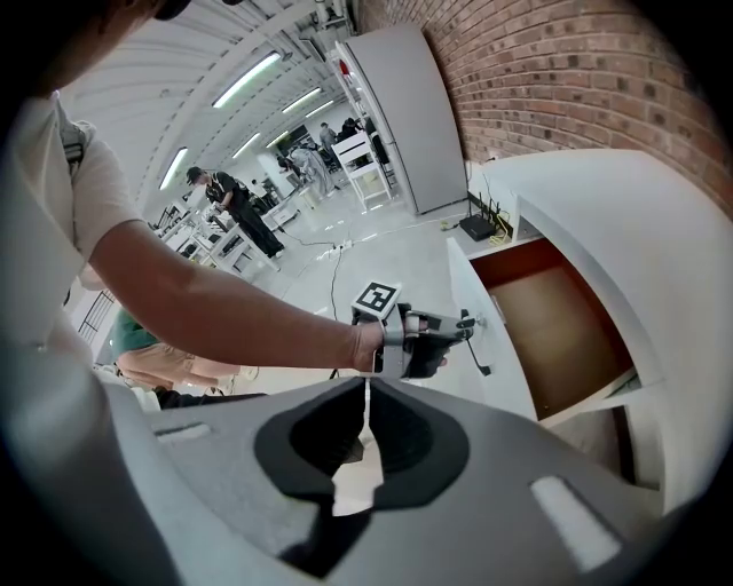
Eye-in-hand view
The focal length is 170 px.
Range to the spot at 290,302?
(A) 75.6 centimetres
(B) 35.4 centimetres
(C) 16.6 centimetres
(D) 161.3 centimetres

(D) 161.3 centimetres

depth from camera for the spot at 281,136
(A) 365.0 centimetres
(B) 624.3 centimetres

(A) 365.0 centimetres

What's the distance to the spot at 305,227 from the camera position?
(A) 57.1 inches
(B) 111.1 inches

(B) 111.1 inches

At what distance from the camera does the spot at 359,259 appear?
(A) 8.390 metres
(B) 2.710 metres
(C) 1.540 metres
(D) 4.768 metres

(C) 1.540 metres

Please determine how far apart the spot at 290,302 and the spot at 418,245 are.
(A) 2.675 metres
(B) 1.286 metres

(B) 1.286 metres

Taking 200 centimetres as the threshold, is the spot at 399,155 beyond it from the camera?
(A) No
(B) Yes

(A) No

